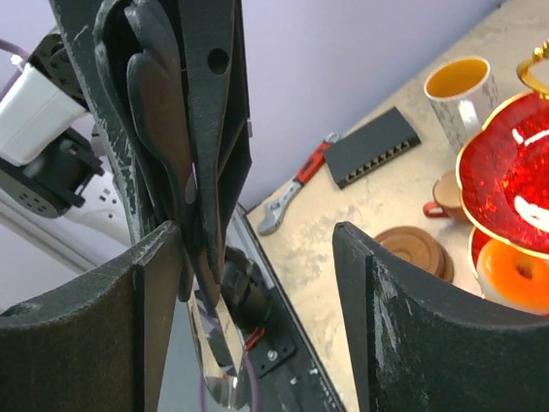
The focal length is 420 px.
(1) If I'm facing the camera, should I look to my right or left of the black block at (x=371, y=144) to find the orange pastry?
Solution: Left.
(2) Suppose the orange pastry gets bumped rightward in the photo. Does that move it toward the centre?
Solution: No.
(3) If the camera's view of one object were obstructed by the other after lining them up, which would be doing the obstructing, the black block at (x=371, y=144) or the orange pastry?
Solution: The orange pastry.
